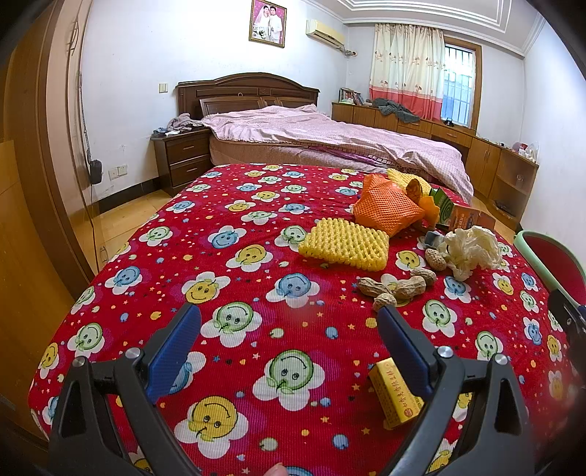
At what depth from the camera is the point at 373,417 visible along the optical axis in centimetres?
9.0

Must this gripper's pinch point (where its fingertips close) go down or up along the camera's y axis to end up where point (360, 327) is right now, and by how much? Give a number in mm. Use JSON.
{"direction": "down", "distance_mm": 25}

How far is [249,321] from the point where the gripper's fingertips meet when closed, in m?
0.039

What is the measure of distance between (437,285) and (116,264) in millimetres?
319

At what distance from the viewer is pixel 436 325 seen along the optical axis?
139mm

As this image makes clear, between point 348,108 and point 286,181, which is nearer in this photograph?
point 286,181

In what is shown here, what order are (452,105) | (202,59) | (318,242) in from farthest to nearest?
(452,105) > (202,59) > (318,242)

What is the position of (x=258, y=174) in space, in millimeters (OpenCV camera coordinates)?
(-61, -129, 416)

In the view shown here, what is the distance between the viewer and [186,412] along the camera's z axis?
8.9cm

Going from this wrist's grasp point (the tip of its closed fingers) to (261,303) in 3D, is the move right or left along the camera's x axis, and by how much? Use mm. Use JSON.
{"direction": "left", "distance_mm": 21}

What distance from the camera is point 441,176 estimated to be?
2.498ft

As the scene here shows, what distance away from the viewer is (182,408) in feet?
0.298

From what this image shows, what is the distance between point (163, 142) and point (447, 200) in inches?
71.04

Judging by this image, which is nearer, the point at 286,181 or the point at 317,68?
the point at 286,181

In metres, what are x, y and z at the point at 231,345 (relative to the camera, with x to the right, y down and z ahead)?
(-0.038, 0.067, 0.131)

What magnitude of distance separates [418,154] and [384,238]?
871mm

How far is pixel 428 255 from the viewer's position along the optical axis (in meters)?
0.202

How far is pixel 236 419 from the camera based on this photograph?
91 millimetres

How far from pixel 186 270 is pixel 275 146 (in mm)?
1245

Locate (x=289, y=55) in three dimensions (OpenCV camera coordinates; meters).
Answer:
(-0.017, -2.397, 2.168)

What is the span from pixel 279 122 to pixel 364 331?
6.686 ft

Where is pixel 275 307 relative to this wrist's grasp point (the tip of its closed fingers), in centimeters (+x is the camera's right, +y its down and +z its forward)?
(-1.1, 1.3, 2.8)

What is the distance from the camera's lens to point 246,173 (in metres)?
0.417

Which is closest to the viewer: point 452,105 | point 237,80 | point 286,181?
point 286,181

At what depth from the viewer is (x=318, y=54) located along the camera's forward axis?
247.1cm

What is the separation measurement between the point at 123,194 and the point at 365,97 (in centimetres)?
376.0

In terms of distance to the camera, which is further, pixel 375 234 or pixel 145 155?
pixel 145 155
